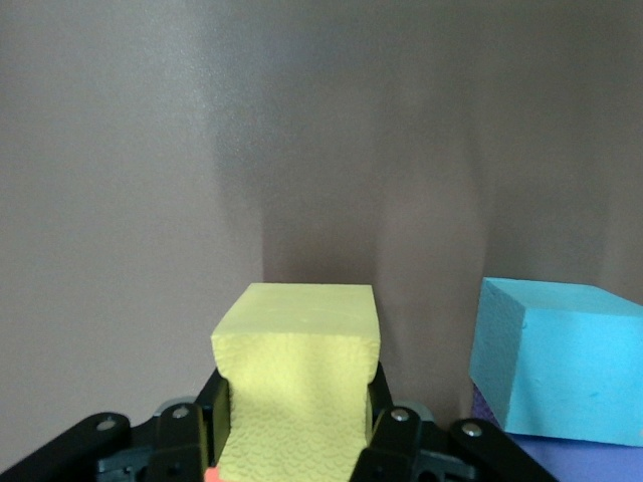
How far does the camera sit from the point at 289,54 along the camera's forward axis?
0.197 meters

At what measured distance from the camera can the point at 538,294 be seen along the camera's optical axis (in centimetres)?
18.7

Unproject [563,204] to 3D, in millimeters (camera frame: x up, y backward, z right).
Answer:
(23, -213, 131)

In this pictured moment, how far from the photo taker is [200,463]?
0.284ft

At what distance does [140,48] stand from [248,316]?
5.82 inches

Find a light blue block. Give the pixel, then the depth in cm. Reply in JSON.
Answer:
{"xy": [557, 363], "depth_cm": 16.5}

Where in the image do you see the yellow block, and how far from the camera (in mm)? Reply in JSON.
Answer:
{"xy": [297, 373], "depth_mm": 139}

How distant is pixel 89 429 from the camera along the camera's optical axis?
0.104 m

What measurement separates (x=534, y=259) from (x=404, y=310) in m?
0.079

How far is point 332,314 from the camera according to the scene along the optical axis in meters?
0.154

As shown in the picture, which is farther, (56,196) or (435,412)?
(435,412)

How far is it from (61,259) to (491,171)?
0.237 meters

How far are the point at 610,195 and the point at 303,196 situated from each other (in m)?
0.169

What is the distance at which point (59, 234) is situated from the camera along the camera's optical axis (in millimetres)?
207

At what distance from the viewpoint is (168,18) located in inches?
7.57

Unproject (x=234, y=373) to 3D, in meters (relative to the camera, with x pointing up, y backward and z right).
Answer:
(-0.046, -0.140, -0.033)

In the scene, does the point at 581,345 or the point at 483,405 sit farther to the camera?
the point at 483,405

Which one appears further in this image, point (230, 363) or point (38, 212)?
point (38, 212)

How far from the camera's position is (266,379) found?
0.460ft
